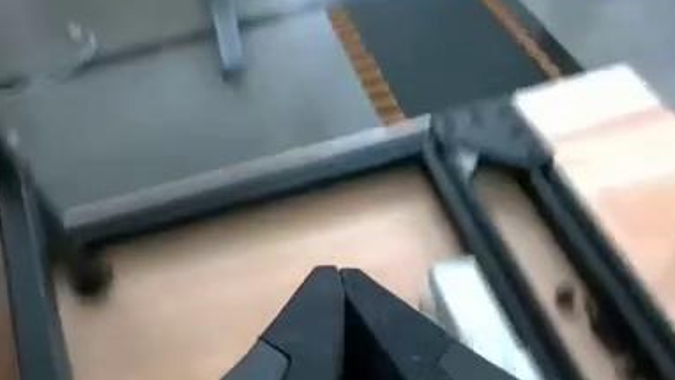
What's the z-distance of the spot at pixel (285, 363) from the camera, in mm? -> 67 mm
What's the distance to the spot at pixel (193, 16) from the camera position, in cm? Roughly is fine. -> 199 cm
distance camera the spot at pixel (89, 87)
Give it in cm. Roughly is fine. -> 178 cm
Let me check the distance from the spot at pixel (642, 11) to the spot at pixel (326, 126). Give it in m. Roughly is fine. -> 1.07 m
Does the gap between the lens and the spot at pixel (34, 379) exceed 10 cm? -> yes
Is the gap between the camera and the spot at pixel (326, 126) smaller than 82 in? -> yes
